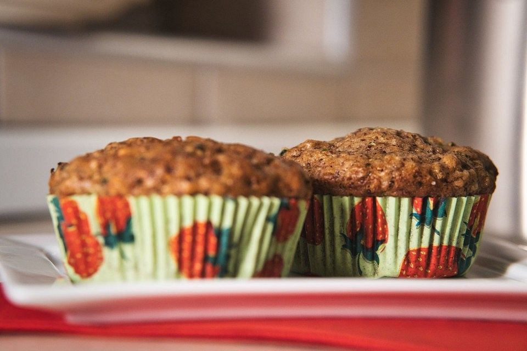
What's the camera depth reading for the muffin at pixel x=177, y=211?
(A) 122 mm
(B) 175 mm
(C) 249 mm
(C) 249 mm

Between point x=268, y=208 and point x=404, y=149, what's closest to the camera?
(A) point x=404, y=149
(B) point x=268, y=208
(B) point x=268, y=208

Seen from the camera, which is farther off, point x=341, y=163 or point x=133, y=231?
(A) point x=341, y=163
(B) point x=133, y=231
(A) point x=341, y=163

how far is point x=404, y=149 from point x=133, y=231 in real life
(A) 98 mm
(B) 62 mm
(A) 98 mm

